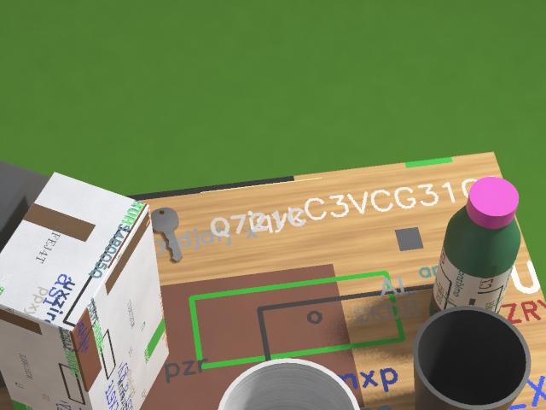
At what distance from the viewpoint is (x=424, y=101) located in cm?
200.5

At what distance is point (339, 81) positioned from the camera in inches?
79.94

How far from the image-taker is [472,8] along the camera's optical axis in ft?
7.018

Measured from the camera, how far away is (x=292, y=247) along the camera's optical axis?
2.774 feet

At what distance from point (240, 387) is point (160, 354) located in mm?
97

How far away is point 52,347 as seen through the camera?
2.062 ft

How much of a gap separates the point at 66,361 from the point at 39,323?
0.036 metres

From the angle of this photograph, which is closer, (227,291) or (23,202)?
(23,202)

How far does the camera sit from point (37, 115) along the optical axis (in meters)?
1.979

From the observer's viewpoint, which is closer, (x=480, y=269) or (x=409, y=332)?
(x=480, y=269)

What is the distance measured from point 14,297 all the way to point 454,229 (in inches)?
10.93

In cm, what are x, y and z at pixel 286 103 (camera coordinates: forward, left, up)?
(199.9, -2.3, 17.4)

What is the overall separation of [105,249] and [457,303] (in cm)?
25.4

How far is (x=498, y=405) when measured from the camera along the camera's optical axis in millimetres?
678

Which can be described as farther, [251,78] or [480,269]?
[251,78]

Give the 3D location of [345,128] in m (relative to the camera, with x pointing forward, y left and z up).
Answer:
(1.968, -0.123, 0.129)

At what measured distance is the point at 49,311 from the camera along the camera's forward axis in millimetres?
612
